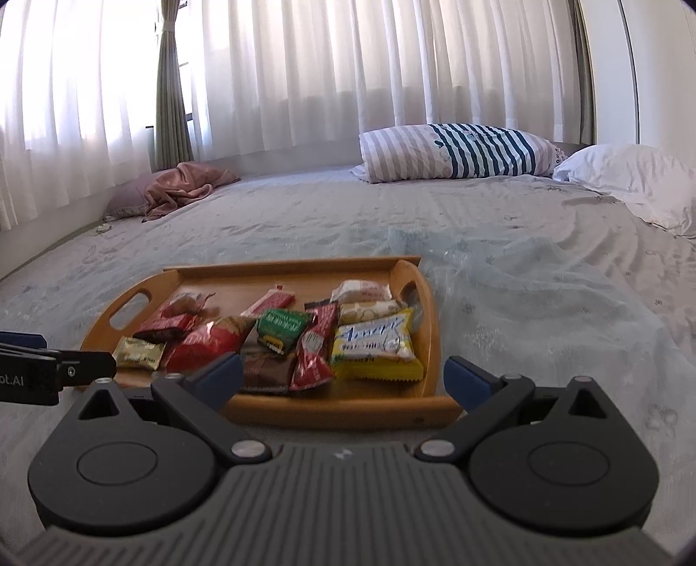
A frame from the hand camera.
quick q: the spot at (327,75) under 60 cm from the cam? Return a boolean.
False

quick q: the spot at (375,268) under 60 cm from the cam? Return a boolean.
True

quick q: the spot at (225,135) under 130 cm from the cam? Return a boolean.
False

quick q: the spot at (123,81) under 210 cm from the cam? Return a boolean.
True

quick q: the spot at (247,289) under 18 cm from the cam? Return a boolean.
False

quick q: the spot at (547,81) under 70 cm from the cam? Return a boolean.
False

